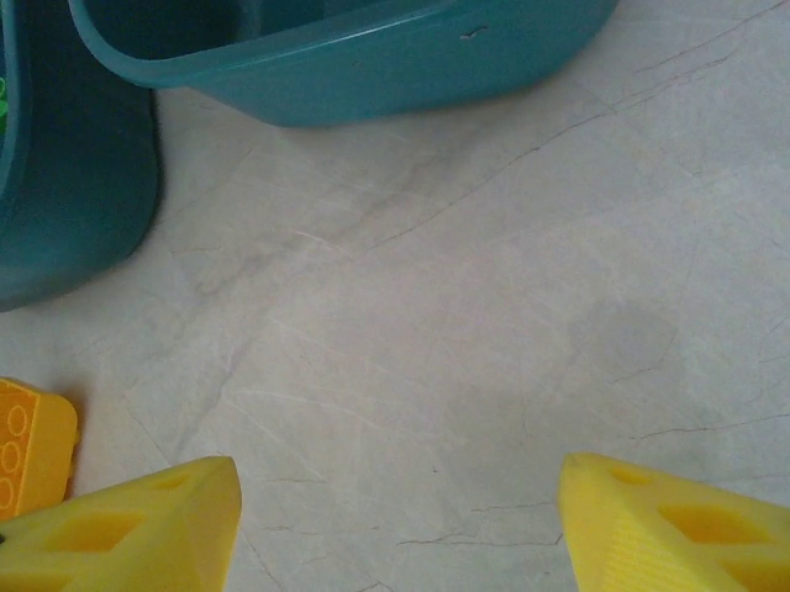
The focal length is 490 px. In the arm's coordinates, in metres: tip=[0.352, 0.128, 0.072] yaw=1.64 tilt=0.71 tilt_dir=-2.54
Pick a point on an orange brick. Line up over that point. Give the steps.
Orange brick: at (31, 444)
Going straight down, the gripper lands at: (475, 436)
Offset right in the picture ≈ -0.182 m
Offset up in the picture ≈ -0.009 m
Picture right, in the arm's axes = (cos(yaw), sin(yaw)) = (cos(1.64), sin(1.64)) = (-0.069, 0.998)
Picture up, in the arm's axes = (-sin(yaw), cos(yaw)) = (-0.998, -0.069)
Move = offset right × picture right + offset up × picture up = -0.182 × (-0.069, 0.998) + (-0.009) × (-0.998, -0.069) = (0.022, -0.181) m
Target = tip + move = (0.352, 0.128) + (0.022, -0.181) = (0.374, -0.053) m
Length of the move = √(0.022² + (-0.181)²) = 0.182 m
Lined up to begin with (within 0.02 m)? 0.182 ≥ 0.02, so no
